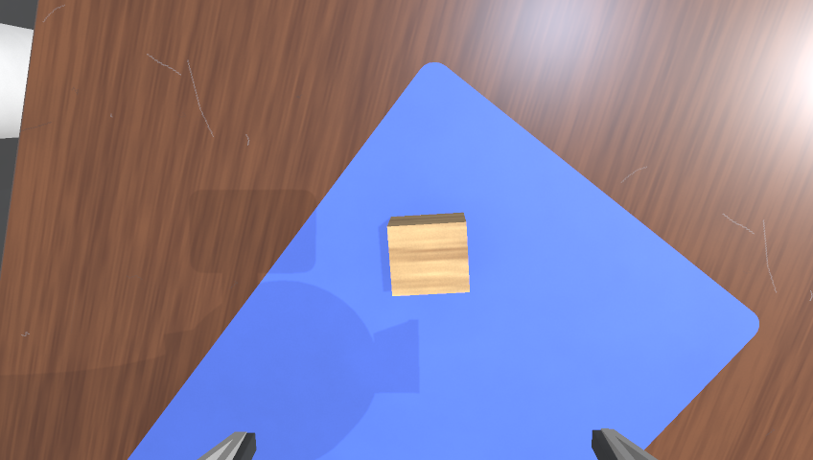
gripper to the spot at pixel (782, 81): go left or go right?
right
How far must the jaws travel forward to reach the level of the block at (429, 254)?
16 cm
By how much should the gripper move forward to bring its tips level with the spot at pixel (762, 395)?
19 cm
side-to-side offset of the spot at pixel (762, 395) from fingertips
right: 18 cm
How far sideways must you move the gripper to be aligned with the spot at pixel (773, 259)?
right: 18 cm
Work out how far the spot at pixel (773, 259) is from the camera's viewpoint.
31 cm
